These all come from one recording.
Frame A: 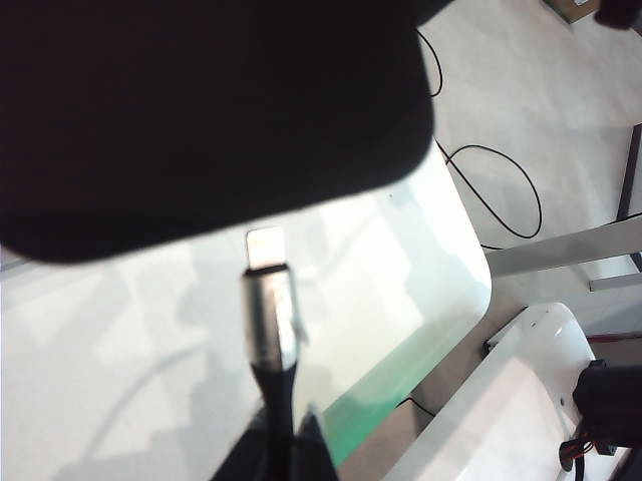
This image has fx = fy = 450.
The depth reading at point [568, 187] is 1988 millimetres.
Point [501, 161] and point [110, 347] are 1669 millimetres apart.
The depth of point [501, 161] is 1682 millimetres.
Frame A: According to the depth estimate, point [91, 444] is 212 millimetres from the camera.
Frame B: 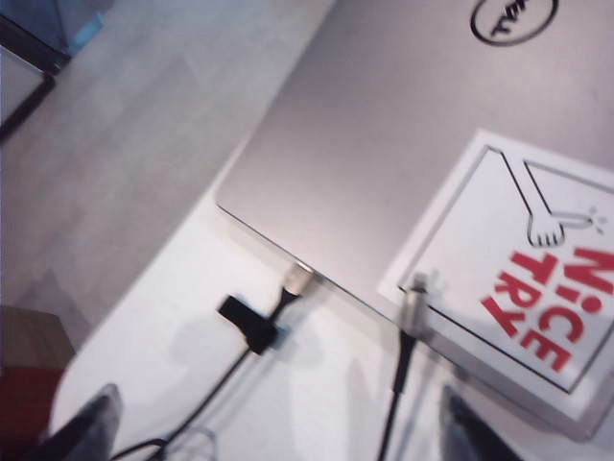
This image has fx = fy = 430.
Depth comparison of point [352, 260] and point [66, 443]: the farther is point [352, 260].
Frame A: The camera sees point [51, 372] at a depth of 208 millimetres.
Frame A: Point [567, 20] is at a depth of 2538 millimetres.
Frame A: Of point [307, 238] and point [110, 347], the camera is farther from point [307, 238].
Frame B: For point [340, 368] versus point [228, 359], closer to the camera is point [340, 368].
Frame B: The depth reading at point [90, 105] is 1864 millimetres.
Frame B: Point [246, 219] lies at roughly 259 millimetres from the camera.
